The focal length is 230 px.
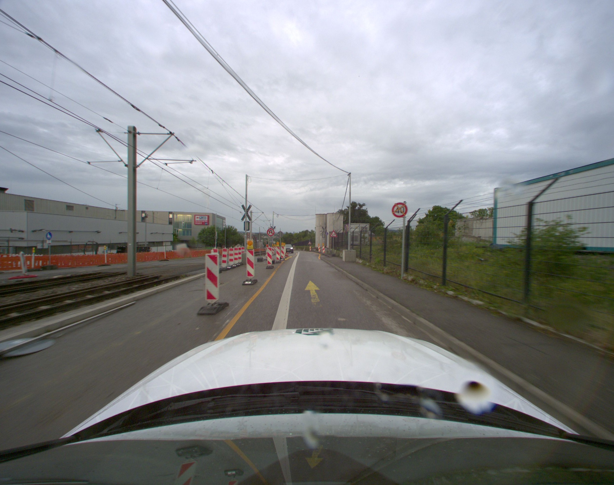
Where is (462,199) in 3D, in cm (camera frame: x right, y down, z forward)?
(429, -115, 652)

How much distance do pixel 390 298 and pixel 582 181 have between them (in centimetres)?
801

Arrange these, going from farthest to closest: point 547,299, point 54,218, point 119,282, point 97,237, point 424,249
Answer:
point 97,237, point 54,218, point 424,249, point 119,282, point 547,299

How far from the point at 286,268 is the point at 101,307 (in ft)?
32.0

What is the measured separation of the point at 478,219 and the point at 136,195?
32677 millimetres

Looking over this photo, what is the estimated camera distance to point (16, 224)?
29.8 metres

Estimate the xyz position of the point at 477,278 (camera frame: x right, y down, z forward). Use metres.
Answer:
(4.67, 1.03, 6.44)

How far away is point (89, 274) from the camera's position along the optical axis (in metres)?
12.1

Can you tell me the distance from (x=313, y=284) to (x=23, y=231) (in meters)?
42.9

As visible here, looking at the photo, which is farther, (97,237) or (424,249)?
(97,237)

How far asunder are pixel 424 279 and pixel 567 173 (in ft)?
20.6

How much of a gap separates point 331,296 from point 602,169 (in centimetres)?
929

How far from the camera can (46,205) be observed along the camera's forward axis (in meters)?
44.6

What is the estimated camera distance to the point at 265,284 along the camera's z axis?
855cm

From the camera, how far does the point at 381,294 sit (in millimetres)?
6131

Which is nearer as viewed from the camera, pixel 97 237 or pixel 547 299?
pixel 547 299

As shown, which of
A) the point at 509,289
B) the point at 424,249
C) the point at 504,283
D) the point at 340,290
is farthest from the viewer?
the point at 424,249

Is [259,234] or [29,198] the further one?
[29,198]

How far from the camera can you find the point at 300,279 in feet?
31.3

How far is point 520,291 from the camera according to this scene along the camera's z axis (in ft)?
16.5

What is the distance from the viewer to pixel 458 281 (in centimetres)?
728

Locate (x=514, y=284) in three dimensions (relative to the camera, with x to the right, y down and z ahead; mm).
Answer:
(4726, 986, 5335)

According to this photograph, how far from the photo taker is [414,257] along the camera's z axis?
12182 millimetres
